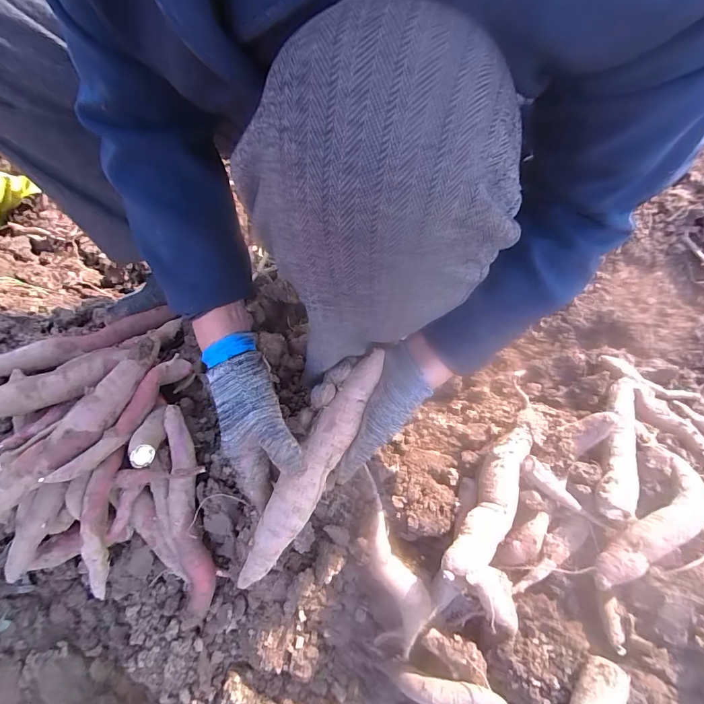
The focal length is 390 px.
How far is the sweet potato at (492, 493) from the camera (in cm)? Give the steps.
Edge pixels: (526, 427), (462, 577)
Actual size ≈ 18.0 cm
Apparent size = √((526 − 462)² + (577 − 427)²) = 163 px
Distance from the camera = focal length × actual size ÷ apparent size = 390 × 18.0 ÷ 163 = 43.1 cm
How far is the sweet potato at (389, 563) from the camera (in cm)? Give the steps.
Edge pixels: (364, 467), (418, 636)
Actual size ≈ 19.3 cm
Apparent size = √((418 − 364)² + (636 − 467)²) = 177 px
Distance from the camera = focal length × actual size ÷ apparent size = 390 × 19.3 ÷ 177 = 42.5 cm
